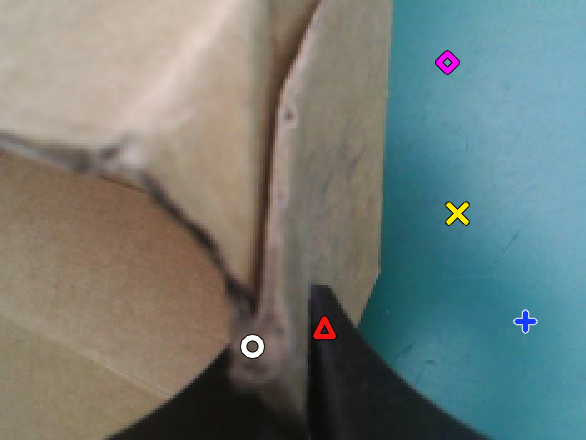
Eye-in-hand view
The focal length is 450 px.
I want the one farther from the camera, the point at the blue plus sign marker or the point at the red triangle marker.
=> point at the blue plus sign marker
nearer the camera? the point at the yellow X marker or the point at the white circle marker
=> point at the white circle marker
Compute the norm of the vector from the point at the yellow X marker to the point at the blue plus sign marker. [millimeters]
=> 63
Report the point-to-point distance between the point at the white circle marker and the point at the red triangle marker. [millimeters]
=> 16
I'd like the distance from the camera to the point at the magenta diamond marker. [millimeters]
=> 261
